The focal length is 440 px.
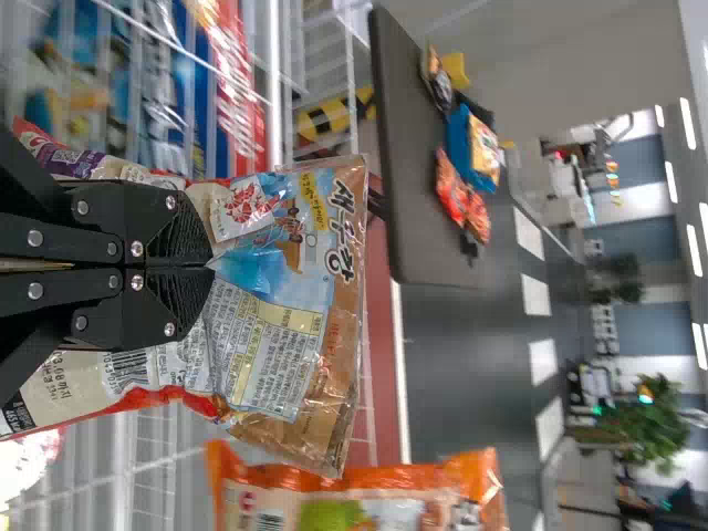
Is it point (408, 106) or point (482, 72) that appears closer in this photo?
point (408, 106)

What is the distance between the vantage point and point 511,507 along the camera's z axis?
4.153 metres

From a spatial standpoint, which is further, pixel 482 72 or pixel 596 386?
pixel 596 386

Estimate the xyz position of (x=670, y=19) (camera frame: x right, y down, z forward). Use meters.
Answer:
(0.994, -0.779, 1.380)

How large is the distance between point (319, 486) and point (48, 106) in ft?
1.357

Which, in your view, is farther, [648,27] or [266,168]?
[648,27]

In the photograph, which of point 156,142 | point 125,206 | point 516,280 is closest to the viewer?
point 125,206

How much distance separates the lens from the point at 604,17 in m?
1.368

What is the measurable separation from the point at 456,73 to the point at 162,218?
160.3 centimetres

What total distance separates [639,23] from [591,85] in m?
0.314

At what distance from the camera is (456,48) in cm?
157.4

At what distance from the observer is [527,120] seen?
6.262 ft

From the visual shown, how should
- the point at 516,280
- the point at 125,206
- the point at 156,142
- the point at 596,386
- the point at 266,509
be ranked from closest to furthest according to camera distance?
the point at 125,206 → the point at 266,509 → the point at 156,142 → the point at 516,280 → the point at 596,386

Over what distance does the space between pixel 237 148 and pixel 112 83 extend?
0.403ft

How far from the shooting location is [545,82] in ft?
5.414

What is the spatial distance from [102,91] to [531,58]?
1.513m

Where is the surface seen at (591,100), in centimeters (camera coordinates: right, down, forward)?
(96.1, -67.6, 178.8)

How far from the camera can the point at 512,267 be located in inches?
211.42

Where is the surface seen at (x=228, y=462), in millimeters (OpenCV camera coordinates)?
(-98, 150, 325)

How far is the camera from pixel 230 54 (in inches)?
16.93

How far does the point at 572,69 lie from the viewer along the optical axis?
1.587m

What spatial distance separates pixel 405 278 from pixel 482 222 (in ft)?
1.828

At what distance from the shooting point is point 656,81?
168.9 centimetres
